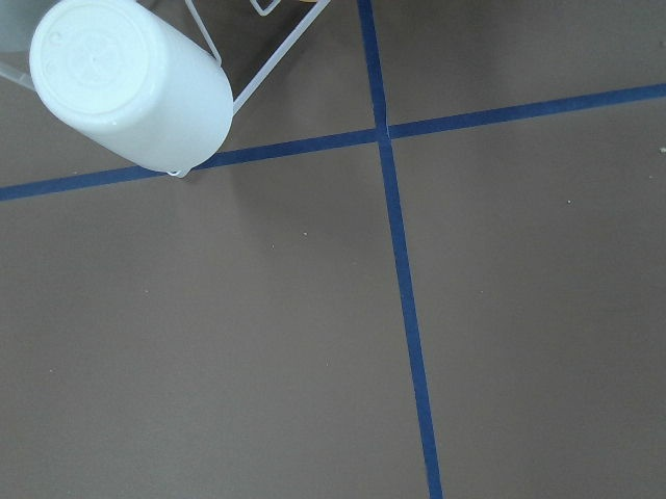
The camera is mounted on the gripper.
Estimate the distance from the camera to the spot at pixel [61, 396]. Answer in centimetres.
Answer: 36.7 cm
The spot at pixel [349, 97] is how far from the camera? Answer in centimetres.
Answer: 34.9 cm
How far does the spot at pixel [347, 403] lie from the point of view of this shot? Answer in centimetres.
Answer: 36.1 cm
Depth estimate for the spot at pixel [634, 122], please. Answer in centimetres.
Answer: 34.5 cm
